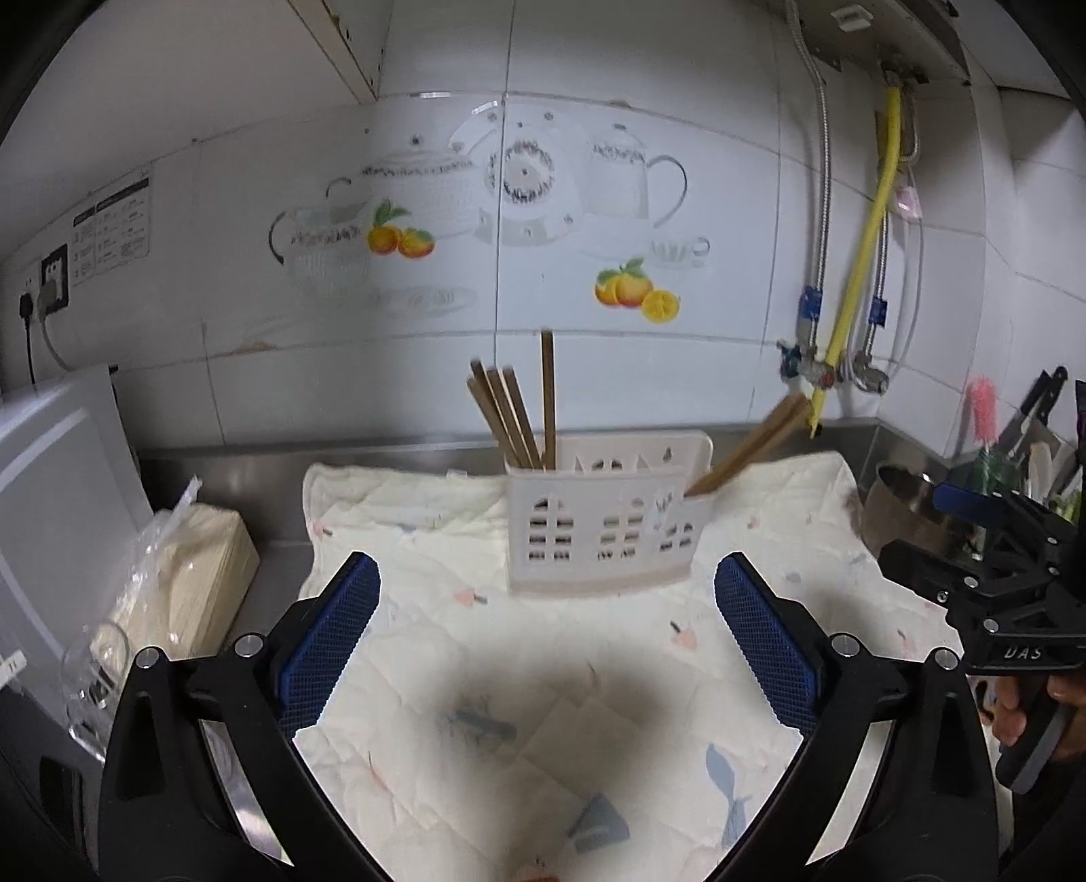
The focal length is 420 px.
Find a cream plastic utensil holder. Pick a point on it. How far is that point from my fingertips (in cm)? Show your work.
Where the fingertips would meet: pixel (546, 547), depth ≈ 13.1 cm
Cream plastic utensil holder: pixel (609, 522), depth ≈ 34.6 cm
Ahead = object depth - fingertip depth = 34.6 - 13.1 = 21.5 cm
Right of the fingertips ≈ 5.3 cm
Down from the fingertips ≈ 3.5 cm
Distance = √(ahead² + right² + down²) = √(21.5² + 5.3² + 3.5²) = 22.4 cm
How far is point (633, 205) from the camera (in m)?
0.371
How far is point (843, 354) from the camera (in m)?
0.488
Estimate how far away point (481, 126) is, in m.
0.309
